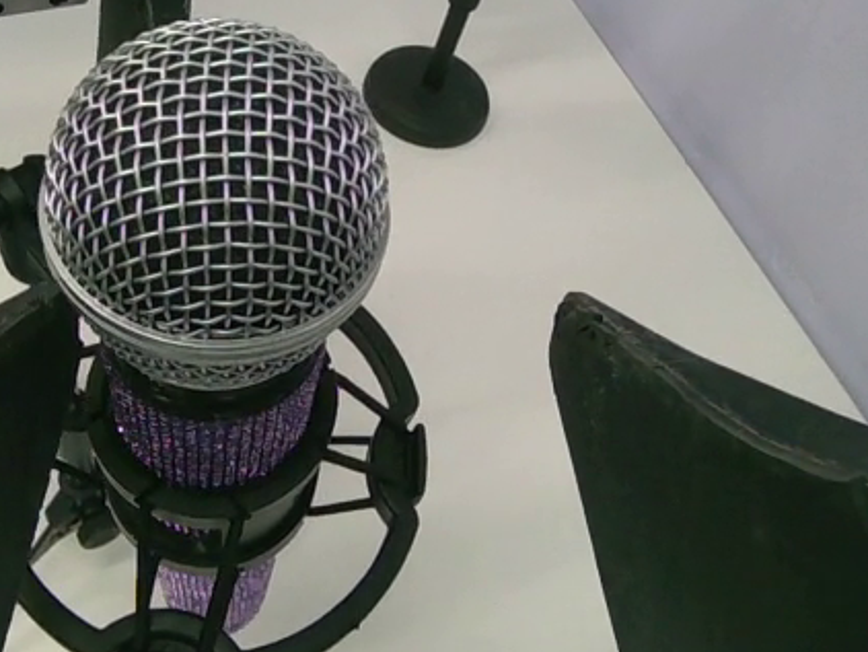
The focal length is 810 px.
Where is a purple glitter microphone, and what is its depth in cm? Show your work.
Pixel: (214, 219)
Opposite edges: (77, 307), (386, 181)
Apparent size = √((386 - 77)² + (307 - 181)²) = 334 px
True size ≈ 4.7 cm
Distance = focal length × true size / apparent size = 810 × 4.7 / 334 = 11.4 cm
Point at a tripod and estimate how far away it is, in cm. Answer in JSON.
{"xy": [426, 95], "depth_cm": 67.9}
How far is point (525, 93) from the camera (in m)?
0.724
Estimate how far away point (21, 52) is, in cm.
64.8
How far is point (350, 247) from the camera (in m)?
0.111
